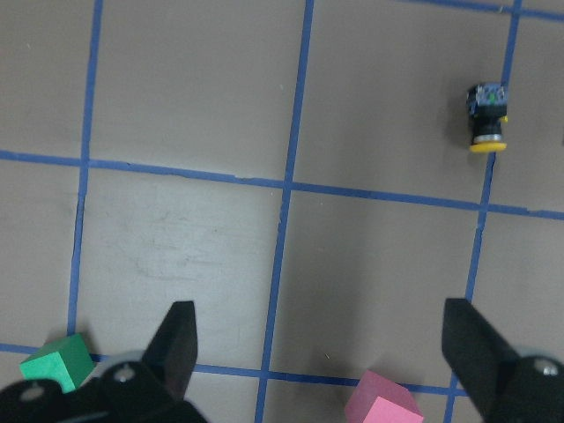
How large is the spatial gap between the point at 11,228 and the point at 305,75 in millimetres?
390

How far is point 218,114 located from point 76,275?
0.26 meters

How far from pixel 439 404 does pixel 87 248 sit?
47.5cm

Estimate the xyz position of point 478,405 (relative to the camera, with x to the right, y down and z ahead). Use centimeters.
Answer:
(5.4, 5.6, 11.7)

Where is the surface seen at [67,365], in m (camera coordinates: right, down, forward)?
(-0.247, 0.173, 0.457)

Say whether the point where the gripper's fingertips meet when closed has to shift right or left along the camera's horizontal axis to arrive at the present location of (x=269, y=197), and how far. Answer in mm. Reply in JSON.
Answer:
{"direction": "left", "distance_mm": 35}

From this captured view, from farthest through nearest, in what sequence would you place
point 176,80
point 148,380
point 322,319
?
point 322,319, point 176,80, point 148,380

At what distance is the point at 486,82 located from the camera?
1.593ft

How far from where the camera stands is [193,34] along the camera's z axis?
470mm

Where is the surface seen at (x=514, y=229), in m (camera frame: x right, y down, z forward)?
(0.275, 0.024, 0.502)

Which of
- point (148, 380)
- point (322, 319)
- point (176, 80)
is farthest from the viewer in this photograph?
point (322, 319)

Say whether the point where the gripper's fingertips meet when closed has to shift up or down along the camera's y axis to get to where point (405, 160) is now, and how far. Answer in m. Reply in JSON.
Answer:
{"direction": "up", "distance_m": 0.097}

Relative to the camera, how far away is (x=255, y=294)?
0.50 meters

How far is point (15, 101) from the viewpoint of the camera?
1.546 feet

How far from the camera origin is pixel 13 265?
1.605 feet

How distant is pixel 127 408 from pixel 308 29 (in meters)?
0.47

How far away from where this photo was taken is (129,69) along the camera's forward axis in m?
0.47

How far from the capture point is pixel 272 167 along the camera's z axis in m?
0.49

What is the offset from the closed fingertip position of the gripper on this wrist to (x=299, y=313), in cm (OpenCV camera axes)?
(0.1, 8.8, 34.5)

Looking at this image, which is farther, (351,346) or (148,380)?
(351,346)

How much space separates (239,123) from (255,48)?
0.09 m

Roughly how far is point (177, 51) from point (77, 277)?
291 millimetres

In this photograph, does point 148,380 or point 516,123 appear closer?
point 148,380

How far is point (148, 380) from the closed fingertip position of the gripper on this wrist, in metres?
0.08

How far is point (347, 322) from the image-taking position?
1.664ft

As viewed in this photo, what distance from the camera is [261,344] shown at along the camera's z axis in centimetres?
50.7
